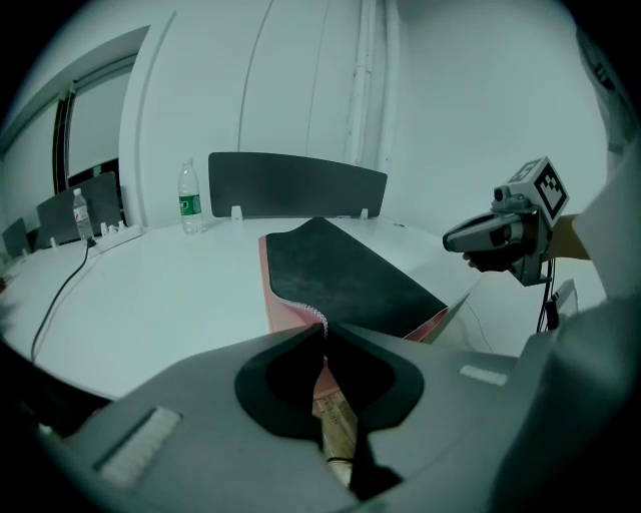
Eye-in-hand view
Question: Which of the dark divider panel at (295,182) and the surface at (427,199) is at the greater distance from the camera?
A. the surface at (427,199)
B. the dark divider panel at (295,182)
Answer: A. the surface at (427,199)

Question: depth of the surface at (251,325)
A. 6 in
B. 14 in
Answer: A. 6 in

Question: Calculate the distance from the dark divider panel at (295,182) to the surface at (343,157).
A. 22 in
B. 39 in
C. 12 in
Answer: C. 12 in

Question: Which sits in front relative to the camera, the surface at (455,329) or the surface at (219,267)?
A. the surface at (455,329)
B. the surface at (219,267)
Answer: B. the surface at (219,267)

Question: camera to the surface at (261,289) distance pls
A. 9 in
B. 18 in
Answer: A. 9 in

